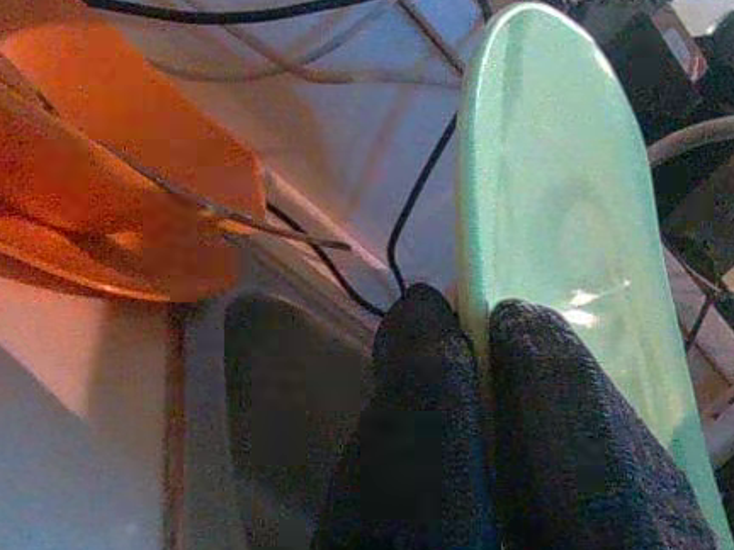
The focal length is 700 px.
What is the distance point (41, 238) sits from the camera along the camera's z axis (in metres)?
0.281

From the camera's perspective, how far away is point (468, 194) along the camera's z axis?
3.96 inches

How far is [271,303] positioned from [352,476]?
1.242 feet

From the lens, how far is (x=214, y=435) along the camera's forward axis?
0.284 meters

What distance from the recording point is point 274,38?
50.4cm

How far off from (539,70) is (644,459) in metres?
0.126

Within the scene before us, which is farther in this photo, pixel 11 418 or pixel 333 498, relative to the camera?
pixel 11 418

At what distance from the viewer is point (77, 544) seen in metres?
0.196

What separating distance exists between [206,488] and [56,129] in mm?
137

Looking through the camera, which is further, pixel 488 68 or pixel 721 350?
pixel 721 350

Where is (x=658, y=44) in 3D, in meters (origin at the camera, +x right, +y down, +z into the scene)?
(0.274, -0.217, 0.626)

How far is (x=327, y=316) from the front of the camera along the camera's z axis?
1.664ft

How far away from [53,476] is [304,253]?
364 millimetres

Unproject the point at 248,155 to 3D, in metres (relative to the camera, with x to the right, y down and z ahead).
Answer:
(-0.065, -0.066, 0.388)

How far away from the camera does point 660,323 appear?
0.757 feet

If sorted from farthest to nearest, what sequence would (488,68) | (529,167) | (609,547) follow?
1. (529,167)
2. (488,68)
3. (609,547)

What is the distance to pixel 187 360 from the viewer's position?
1.001 feet

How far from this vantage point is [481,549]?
0.192ft

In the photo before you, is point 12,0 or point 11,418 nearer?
point 11,418

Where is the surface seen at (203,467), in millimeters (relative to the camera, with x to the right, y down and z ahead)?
(-61, 73, 263)

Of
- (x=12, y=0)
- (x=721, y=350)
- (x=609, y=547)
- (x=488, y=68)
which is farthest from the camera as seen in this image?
(x=721, y=350)

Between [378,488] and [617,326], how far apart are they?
167mm

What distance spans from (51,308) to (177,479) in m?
0.079
